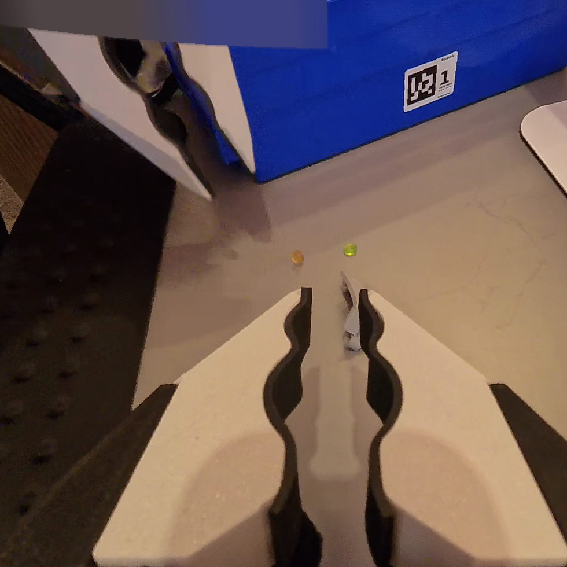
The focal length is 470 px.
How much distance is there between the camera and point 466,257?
26.5 cm

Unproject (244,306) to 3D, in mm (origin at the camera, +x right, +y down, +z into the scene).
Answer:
(-21, 15, 275)

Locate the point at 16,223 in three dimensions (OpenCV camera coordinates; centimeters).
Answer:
(-16.9, -3.5, 33.1)

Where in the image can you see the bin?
[441,35]

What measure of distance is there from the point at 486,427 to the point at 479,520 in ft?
0.066

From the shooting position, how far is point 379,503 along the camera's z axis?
0.067m

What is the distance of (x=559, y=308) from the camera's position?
230 millimetres

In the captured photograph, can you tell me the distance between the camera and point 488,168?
0.311 meters

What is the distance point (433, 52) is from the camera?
0.313 m

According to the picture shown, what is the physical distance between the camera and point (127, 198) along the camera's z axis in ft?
1.081

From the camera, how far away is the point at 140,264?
0.974ft

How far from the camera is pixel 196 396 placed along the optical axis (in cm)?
9.1
